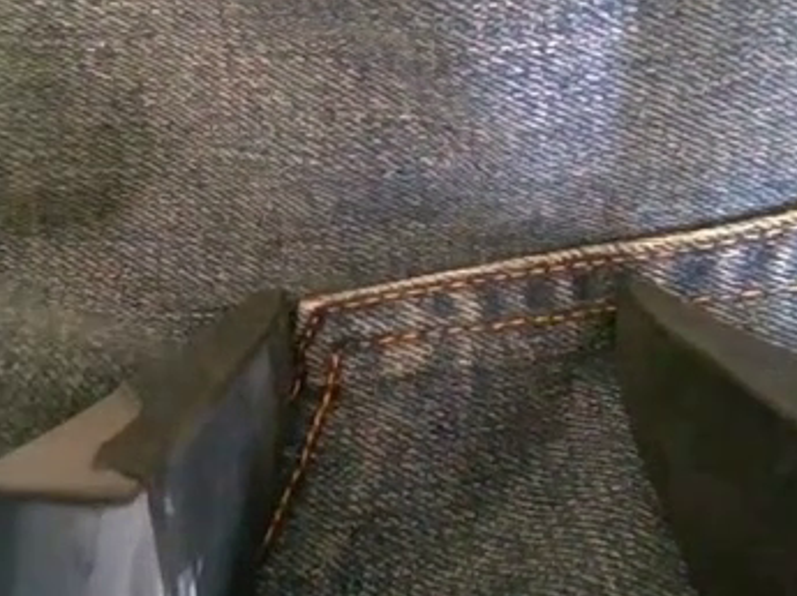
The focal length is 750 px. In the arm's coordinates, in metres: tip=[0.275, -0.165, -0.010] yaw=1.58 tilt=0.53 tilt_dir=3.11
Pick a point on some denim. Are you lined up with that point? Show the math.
Denim: at (449, 338)
Spot straight below the gripper: (452, 340)
Gap right in the image ≈ -0.001 m
Gap up in the image ≈ 0.000 m
Image right, in the arm's axes = (cos(yaw), sin(yaw)) = (cos(1.58), sin(1.58)) = (-0.009, 1.000)
Image up, in the arm's axes = (-sin(yaw), cos(yaw)) = (-1.000, -0.009)
Move = gap right × image right + gap up × image up = -0.001 × (-0.009, 1.000) + 0.000 × (-1.000, -0.009) = (0.000, -0.001) m
New position = tip + move = (0.275, -0.165) + (0.000, -0.001) = (0.275, -0.166) m
Distance to move = √(0.000² + (-0.001)²) = 0.001 m
Lined up (within 0.02 m)? 0.001 < 0.02, so yes
